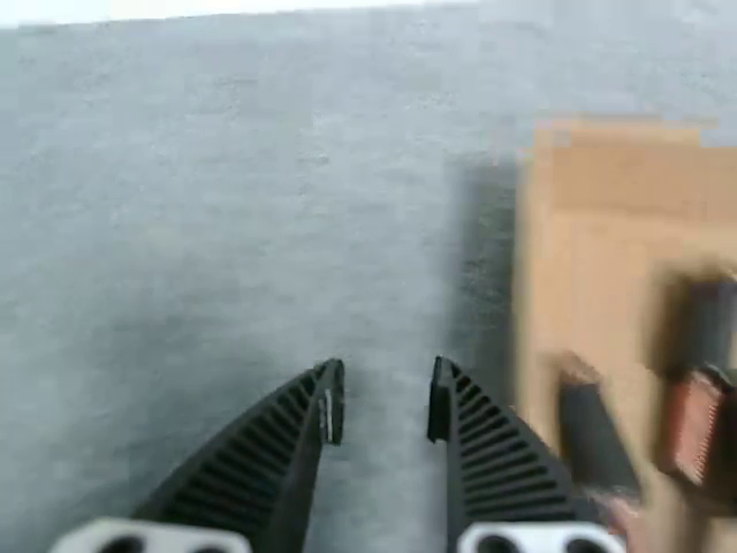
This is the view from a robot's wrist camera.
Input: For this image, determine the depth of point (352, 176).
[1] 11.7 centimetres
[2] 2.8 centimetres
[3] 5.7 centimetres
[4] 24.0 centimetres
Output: 4
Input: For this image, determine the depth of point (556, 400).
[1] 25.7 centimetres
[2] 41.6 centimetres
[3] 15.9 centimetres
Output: 3
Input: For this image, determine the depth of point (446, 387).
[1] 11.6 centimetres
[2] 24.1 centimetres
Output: 1
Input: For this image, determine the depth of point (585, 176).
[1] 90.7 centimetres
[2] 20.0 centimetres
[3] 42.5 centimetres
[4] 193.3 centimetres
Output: 2
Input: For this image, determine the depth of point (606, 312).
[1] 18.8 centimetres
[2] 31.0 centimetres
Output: 1
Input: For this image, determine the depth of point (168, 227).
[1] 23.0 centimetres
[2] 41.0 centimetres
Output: 1
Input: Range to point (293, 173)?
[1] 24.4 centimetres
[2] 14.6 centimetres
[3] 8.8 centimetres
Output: 1
